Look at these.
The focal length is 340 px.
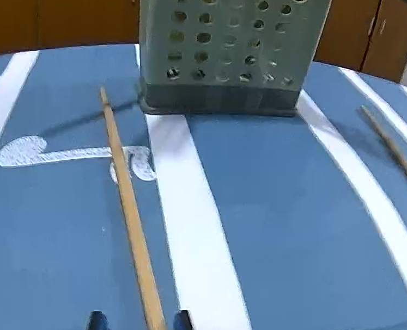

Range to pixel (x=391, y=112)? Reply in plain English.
Maybe 0.352 m.

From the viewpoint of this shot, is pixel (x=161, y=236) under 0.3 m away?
yes

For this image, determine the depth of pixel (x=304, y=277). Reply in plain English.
Its depth is about 0.151 m.

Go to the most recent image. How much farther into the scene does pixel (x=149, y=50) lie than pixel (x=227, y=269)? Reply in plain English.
I'd say 0.068 m.

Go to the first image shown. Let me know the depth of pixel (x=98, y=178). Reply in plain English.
About 0.181 m.

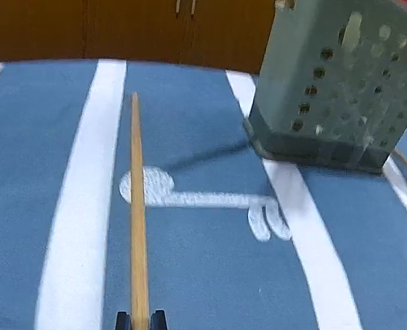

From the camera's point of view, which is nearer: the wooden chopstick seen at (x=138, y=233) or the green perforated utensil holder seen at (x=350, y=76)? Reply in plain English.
I'd say the wooden chopstick.

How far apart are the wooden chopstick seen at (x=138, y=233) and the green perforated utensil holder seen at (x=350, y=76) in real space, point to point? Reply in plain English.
Somewhere around 0.171 m.

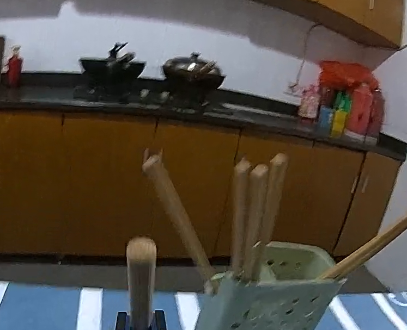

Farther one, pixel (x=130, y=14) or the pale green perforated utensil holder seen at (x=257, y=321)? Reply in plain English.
I think pixel (x=130, y=14).

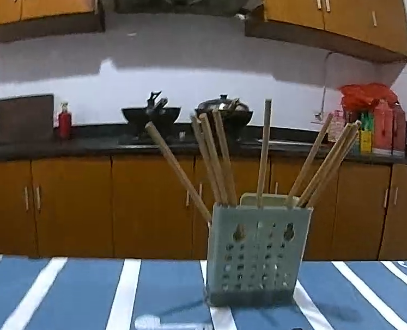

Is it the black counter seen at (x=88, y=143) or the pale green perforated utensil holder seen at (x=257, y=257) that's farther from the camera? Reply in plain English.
The black counter sits farther back.

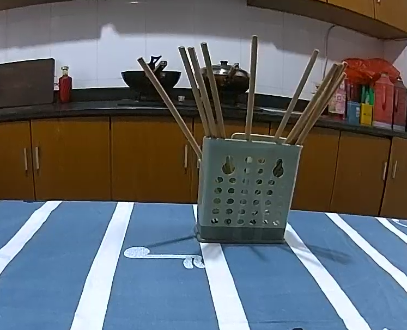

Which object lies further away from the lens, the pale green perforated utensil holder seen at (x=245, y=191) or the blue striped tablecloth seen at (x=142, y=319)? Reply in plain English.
The pale green perforated utensil holder is the more distant one.

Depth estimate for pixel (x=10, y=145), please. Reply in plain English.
Close to 1.420 m.

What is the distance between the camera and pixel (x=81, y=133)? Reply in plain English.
Maybe 1.482 m.

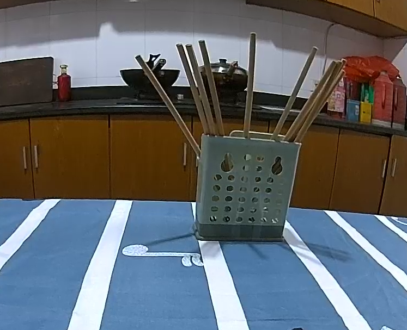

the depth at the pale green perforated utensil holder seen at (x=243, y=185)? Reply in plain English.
Depth: 0.444 m.

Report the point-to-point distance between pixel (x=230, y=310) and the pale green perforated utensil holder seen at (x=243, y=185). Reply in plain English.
That's roughly 0.185 m.

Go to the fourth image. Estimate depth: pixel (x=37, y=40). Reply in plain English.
Around 1.879 m.

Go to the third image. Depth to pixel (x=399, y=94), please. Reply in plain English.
It's roughly 1.951 m from the lens.

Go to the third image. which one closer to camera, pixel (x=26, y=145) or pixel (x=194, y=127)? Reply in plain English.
Going with pixel (x=26, y=145).

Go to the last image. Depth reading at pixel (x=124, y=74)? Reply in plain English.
1.692 m, roughly.

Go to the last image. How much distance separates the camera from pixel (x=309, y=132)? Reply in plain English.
Roughly 1.695 m.

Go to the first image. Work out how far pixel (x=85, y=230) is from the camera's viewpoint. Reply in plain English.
It's 0.151 m away.

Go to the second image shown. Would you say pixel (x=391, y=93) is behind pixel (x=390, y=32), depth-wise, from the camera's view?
yes

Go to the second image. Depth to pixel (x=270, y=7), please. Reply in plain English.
Maybe 1.282 m.

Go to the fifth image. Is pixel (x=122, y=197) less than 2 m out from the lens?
yes

